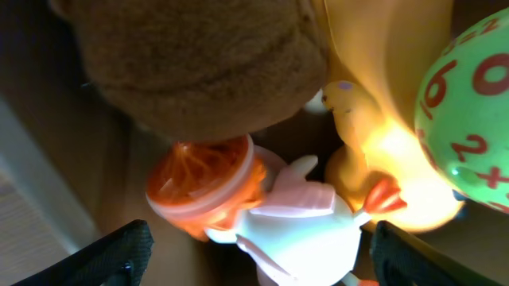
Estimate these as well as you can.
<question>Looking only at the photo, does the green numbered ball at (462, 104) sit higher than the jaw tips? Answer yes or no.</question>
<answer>yes</answer>
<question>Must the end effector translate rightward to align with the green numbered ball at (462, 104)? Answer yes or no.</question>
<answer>yes</answer>
